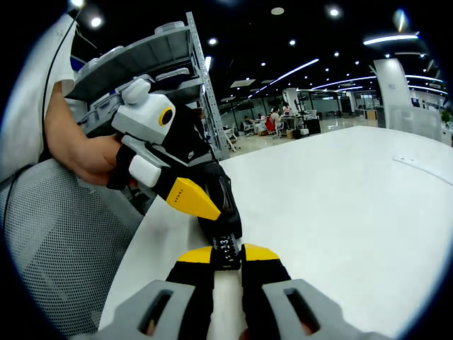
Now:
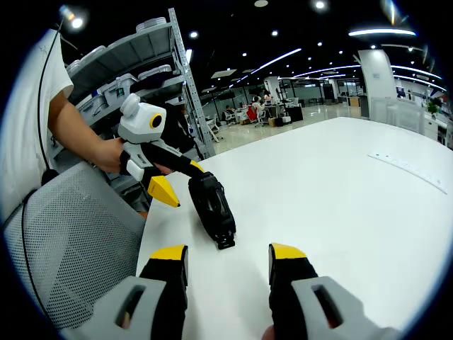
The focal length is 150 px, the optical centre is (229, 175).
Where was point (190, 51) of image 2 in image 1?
[209, 58]
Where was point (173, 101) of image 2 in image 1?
[191, 105]
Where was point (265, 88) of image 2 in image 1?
[283, 99]
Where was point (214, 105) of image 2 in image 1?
[232, 115]
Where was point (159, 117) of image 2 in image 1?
moved
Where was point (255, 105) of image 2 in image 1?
[274, 116]
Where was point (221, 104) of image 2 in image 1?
[239, 114]
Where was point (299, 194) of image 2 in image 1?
[319, 198]
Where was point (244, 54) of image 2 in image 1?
[263, 64]
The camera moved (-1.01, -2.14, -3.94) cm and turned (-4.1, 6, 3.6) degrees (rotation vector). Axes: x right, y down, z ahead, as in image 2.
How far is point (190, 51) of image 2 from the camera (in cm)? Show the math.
In image 1: (209, 58)
Lens distortion: too large to triangulate
Depth by eye ≈ 222.4 cm
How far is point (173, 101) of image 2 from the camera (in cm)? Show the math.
In image 1: (191, 105)
Lens distortion: too large to triangulate
Depth by eye ≈ 145.7 cm
